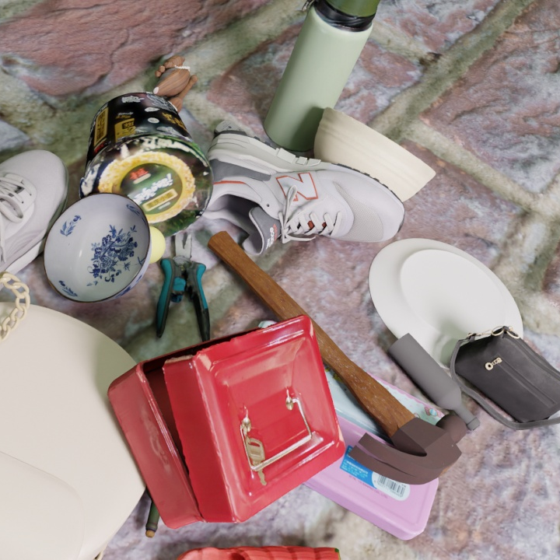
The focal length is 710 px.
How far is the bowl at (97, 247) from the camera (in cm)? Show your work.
Edges: (98, 193), (98, 301)
Physical size parallel to the image plane ≈ 10.7 cm
Apparent size = 301 - 193 = 108 px
Distance = focal length × physical size / apparent size = 710 × 10.7 / 108 = 70.3 cm
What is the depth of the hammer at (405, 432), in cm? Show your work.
Edges: (210, 248), (458, 445)
Physical size parallel to the image plane ≈ 31.0 cm
Apparent size = √((458 - 210)² + (445 - 248)²) = 317 px
Distance = focal length × physical size / apparent size = 710 × 31.0 / 317 = 69.4 cm
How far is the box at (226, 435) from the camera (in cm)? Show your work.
Edges: (134, 462), (332, 399)
Physical size parallel to the image plane ≈ 16.3 cm
Apparent size = √((332 - 134)² + (462 - 399)²) = 208 px
Distance = focal length × physical size / apparent size = 710 × 16.3 / 208 = 55.6 cm
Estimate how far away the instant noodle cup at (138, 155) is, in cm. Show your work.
Edges: (163, 98), (164, 235)
Physical size parallel to the image plane ≈ 14.7 cm
Apparent size = √((164 - 163)² + (235 - 98)²) = 137 px
Distance = focal length × physical size / apparent size = 710 × 14.7 / 137 = 76.2 cm
